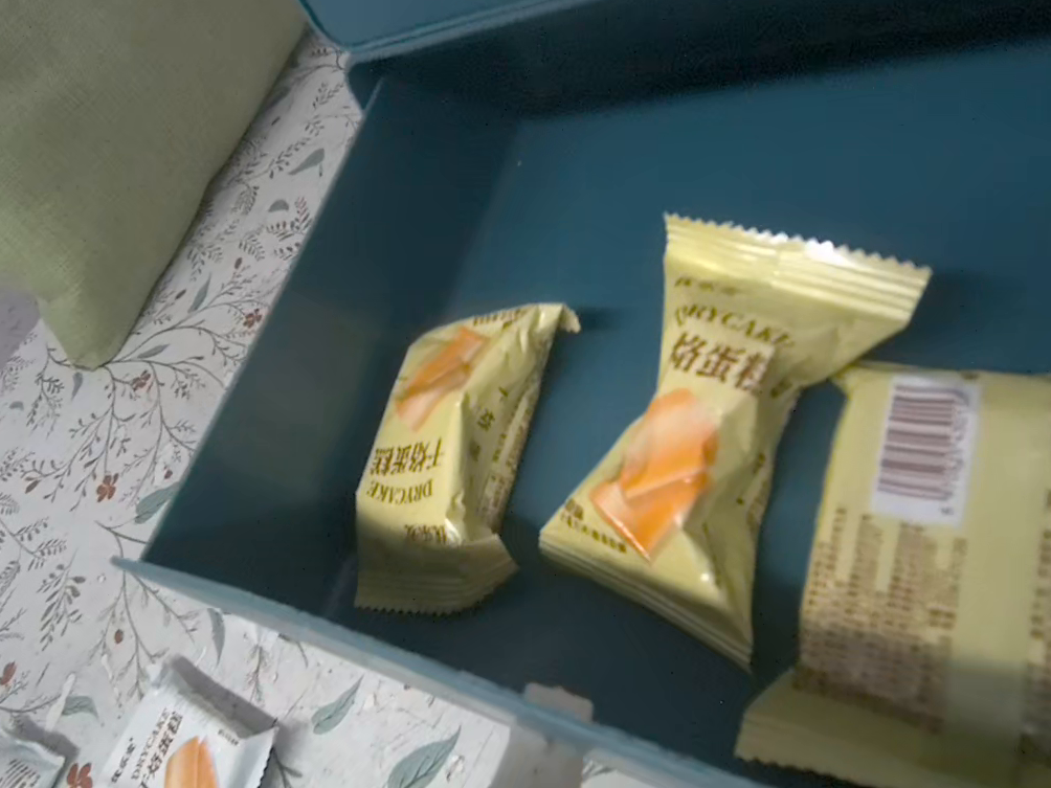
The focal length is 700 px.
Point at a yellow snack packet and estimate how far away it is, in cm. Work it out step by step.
Location: (780, 306)
Opposite edges: (633, 598), (802, 238)
Apparent size = √((802 - 633)² + (598 - 238)²) = 398 px
Real size ≈ 7.8 cm
Distance = focal length × real size / apparent size = 700 × 7.8 / 398 = 13.7 cm
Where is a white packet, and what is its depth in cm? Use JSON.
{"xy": [187, 763], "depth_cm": 27.5}
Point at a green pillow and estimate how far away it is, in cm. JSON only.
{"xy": [26, 26], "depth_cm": 41.2}
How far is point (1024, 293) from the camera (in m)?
0.140
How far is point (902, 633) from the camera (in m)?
0.121
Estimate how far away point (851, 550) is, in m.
0.131
